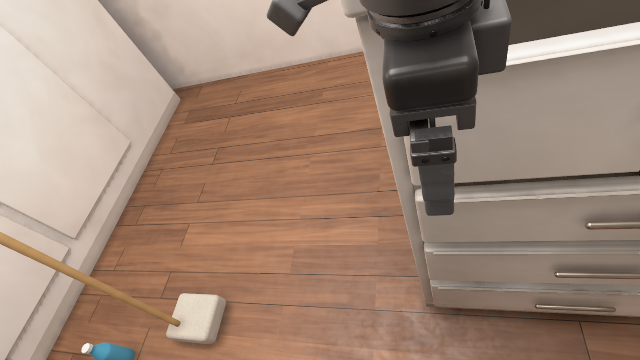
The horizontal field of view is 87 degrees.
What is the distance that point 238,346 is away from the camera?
4.362 ft

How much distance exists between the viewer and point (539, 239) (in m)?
0.65

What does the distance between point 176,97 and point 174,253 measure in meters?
1.30

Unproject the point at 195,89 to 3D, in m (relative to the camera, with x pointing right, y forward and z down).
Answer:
(-0.941, 2.567, -0.684)

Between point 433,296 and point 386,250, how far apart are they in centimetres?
35.5

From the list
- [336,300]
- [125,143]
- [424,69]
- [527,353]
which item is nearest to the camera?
[424,69]

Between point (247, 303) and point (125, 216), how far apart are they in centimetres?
104.8

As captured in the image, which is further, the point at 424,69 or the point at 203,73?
the point at 203,73

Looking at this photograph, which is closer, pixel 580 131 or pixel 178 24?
pixel 580 131

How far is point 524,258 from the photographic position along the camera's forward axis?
729 mm

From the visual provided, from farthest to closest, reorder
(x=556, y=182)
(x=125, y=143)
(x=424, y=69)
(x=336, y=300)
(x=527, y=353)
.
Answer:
(x=125, y=143) > (x=336, y=300) > (x=527, y=353) > (x=556, y=182) > (x=424, y=69)

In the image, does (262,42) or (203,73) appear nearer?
(262,42)

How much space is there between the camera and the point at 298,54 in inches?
89.13

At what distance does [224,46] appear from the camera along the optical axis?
2288 mm

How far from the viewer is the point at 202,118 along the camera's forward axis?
7.594ft

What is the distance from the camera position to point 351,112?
1889mm

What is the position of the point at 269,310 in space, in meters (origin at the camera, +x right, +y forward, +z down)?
(-0.204, 1.375, 0.528)

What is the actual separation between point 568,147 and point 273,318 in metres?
1.20

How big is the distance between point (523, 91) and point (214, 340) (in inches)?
54.31

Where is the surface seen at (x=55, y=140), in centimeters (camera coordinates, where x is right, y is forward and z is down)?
(-129.7, 166.6, -19.4)

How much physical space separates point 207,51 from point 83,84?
80.1cm

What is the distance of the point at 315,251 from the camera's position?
146.3cm

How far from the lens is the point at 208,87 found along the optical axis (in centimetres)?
252.4
